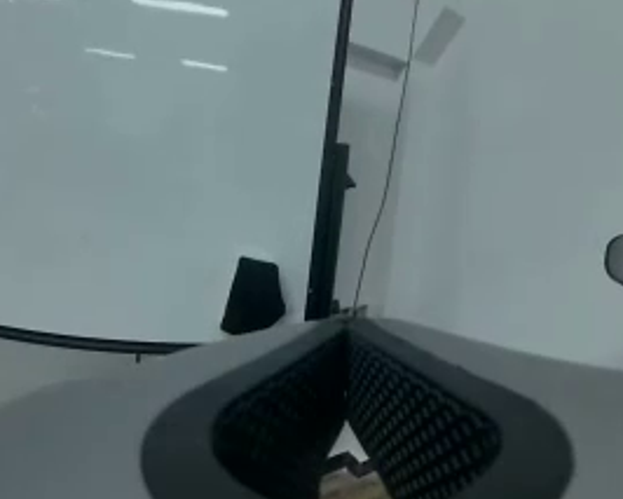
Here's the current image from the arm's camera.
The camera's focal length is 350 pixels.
- which nearer the spot at pixel column 455, row 127 or the spot at pixel column 108, row 331: spot at pixel column 108, row 331
- camera-to-eraser located at column 251, row 296 distance (cm): 50.9
- Euclidean the eraser located at column 251, row 296–the spot at pixel column 125, row 249 (cm): 18.0
